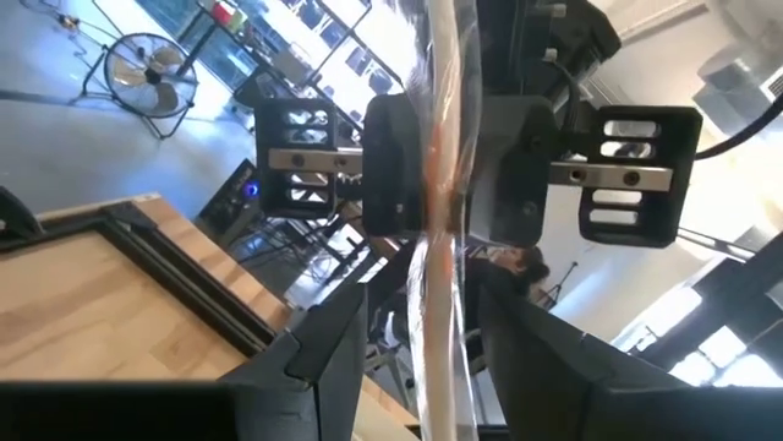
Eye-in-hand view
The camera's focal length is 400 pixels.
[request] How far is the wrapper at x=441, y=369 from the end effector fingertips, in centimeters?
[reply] Something like 2.1 cm.
